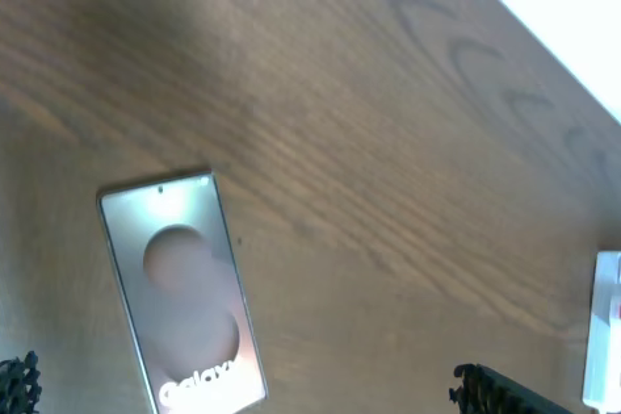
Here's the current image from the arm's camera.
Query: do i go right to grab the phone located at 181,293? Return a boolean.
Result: False
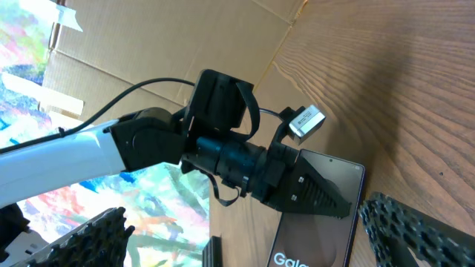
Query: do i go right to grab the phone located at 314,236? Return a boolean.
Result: True
